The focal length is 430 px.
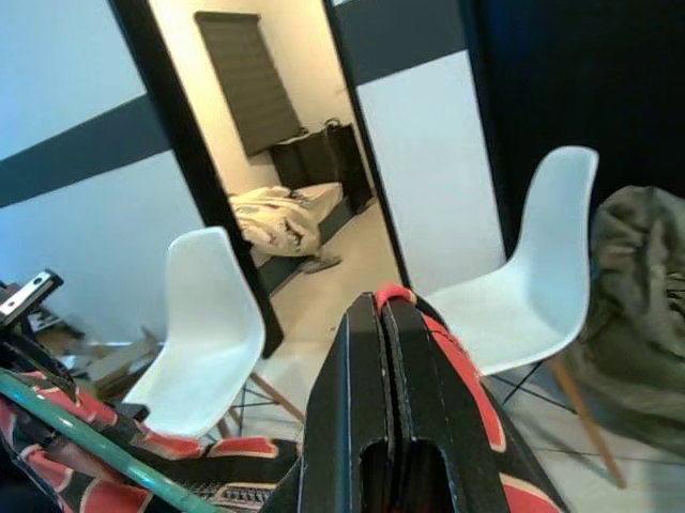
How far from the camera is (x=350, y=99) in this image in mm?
1253

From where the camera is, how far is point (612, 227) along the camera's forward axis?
0.990 metres

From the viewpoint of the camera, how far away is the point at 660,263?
2.926 ft

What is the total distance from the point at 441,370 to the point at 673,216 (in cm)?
112.1

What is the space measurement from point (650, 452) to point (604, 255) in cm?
44.6

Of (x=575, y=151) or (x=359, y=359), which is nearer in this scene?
(x=359, y=359)

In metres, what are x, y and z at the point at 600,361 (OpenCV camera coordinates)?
(0.629, 0.271, 1.019)

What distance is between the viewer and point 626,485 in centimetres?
90.7

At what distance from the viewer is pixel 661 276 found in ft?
2.859

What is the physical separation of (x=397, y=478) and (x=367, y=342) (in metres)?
0.024

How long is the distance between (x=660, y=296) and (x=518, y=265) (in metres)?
0.299

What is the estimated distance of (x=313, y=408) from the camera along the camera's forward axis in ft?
0.237

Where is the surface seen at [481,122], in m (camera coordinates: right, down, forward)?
(0.370, -0.325, 1.109)

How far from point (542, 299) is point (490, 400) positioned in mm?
996

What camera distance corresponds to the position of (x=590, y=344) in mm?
1037

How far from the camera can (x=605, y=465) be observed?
0.952m

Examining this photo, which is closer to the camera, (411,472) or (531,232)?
(411,472)

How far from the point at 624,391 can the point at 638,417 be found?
2.47 inches

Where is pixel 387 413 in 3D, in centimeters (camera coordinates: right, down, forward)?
(0.8, 2.6, 6.7)

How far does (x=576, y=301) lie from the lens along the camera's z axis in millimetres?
817

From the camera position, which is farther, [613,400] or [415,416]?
[613,400]
